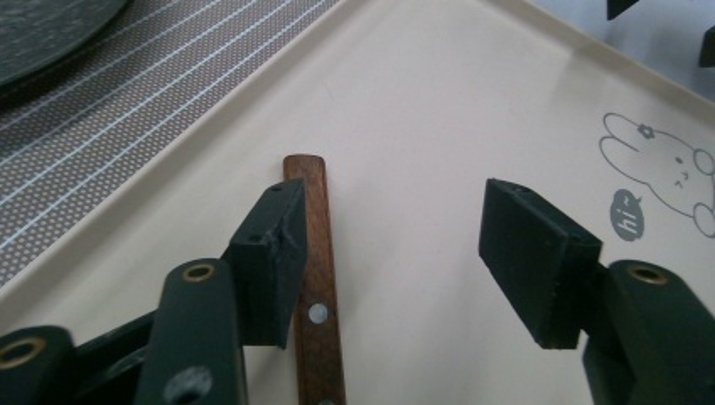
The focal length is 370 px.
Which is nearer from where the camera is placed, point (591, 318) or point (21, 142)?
point (591, 318)

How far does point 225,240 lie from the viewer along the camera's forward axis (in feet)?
0.429

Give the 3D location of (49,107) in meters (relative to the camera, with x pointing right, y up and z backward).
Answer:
(-0.122, 0.038, -0.143)

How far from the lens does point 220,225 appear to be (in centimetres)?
13.3

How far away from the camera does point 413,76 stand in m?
0.195

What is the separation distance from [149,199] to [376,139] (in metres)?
0.096

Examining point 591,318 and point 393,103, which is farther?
point 393,103

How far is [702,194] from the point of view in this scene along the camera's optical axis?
0.660 ft

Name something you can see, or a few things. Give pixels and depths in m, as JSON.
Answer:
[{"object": "beige tray", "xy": [439, 102], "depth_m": 0.190}, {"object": "brown riveted wooden handle", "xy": [317, 253], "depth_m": 0.116}]

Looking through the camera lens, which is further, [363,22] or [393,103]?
[363,22]

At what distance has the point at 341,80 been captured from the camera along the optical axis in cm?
18.1

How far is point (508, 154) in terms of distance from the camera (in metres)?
0.183

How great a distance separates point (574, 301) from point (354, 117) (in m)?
0.125

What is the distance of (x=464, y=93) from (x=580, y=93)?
8.2 cm

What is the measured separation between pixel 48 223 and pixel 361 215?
110mm

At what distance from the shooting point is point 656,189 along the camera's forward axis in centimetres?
19.5

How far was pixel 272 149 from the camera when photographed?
15.3cm

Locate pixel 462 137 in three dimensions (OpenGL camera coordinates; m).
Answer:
(0.052, 0.032, -0.182)
